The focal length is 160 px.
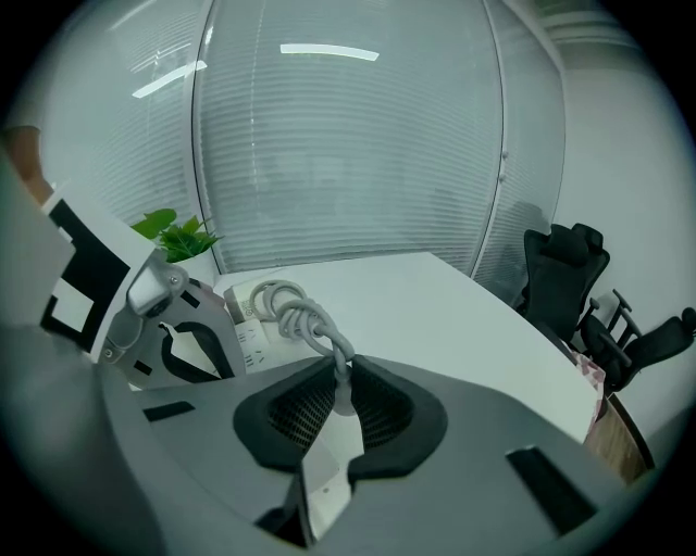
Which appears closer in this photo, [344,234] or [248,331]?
[248,331]

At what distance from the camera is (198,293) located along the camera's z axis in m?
0.105

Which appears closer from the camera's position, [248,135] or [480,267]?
[248,135]

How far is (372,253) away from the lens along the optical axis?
0.558 meters

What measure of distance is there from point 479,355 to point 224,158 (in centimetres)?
69.0

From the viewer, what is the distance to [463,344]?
0.221m

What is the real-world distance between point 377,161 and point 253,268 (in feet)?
1.652

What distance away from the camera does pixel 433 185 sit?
0.477 metres

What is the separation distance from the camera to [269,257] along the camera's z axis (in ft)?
1.587

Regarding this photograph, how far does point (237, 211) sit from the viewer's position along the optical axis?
0.391 m

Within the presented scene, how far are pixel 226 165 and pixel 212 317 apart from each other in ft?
1.436

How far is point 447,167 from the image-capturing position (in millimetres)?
454

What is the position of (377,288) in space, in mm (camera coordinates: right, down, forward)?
(64, 29, 356)

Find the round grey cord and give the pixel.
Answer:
(327, 339)

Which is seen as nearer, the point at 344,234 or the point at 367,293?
the point at 367,293

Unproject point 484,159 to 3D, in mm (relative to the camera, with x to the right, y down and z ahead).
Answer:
(536, -460, 453)

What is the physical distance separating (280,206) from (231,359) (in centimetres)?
40.8

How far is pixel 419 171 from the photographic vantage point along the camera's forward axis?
44.5 cm
